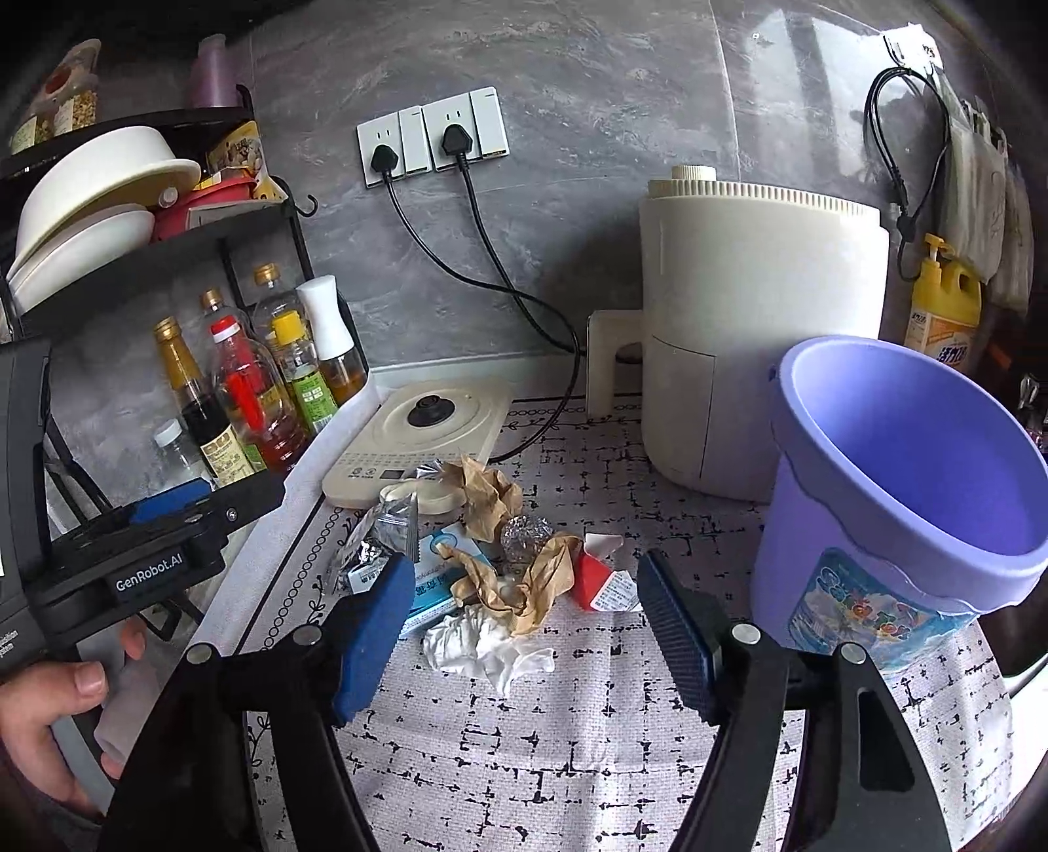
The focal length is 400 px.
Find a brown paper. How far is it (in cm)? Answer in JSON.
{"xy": [525, 605], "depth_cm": 23.6}
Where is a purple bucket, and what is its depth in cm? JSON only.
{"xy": [842, 554], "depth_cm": 12.4}
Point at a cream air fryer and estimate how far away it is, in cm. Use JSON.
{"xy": [751, 271], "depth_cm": 20.4}
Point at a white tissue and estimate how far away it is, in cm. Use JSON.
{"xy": [471, 643], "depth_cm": 24.6}
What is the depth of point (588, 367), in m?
0.390
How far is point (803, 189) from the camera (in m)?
0.315
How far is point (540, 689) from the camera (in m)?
0.224
